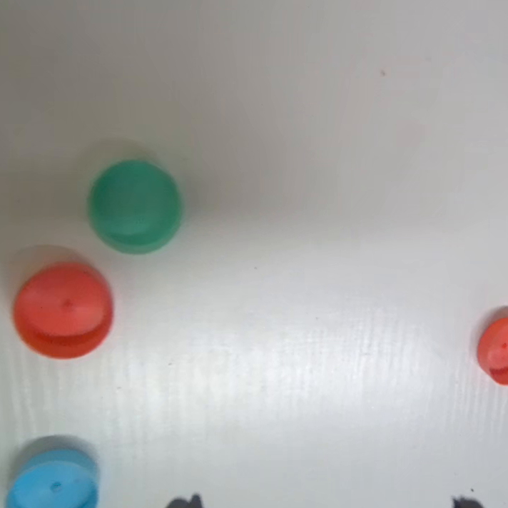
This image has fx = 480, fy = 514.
(1) Measure the width of the green cap @ [135, 197] from the image. No need to be exact.
Solution: Around 1 inch.
